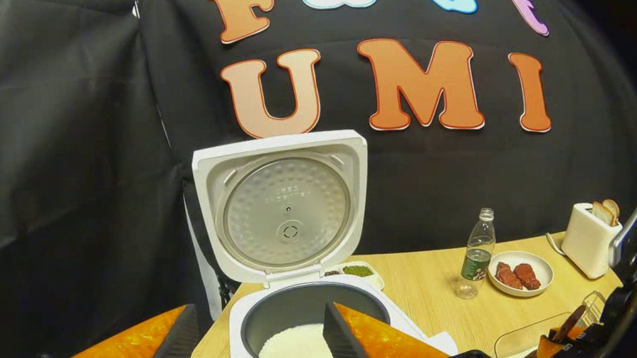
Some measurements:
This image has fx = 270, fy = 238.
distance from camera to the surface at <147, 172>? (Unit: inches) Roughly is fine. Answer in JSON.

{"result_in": 30}

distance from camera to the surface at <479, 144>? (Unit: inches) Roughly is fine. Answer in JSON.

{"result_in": 27}

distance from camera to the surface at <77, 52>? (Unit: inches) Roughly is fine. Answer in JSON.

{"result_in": 19}

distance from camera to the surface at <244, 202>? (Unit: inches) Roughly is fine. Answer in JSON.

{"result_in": 14}

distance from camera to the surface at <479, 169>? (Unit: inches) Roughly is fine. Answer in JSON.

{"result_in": 28}

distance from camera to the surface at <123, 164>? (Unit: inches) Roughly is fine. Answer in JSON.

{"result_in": 26}

